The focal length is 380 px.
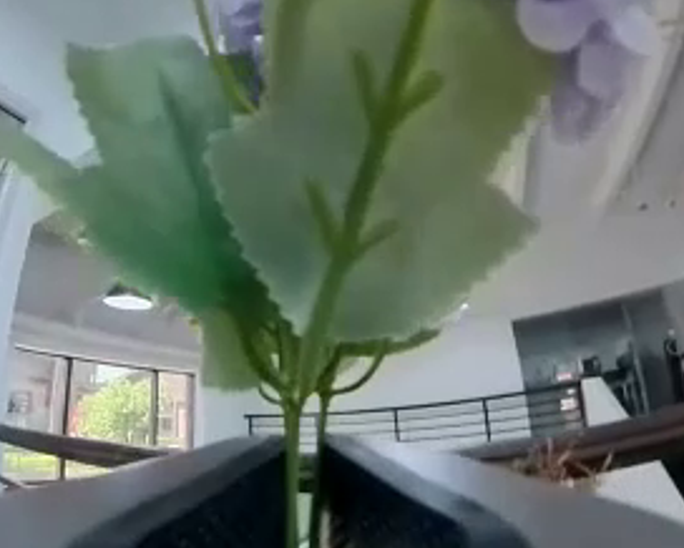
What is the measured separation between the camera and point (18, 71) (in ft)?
3.783

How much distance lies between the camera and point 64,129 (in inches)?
52.35

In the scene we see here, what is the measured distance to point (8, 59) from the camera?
1.105m

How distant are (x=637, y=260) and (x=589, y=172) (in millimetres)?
1586

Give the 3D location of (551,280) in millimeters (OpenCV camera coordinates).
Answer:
(2941, 108, 5005)

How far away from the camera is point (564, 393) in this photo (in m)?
4.629

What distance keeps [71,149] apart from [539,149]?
4284mm

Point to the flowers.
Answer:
[350,167]

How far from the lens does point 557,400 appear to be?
15.156 ft

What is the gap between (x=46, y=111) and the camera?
1.270 meters

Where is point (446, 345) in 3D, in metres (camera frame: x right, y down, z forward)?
(1.480, 1.016, 5.273)

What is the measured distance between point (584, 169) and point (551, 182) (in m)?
0.422

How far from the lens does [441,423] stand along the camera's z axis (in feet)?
16.403

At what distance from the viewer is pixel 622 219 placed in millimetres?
4794
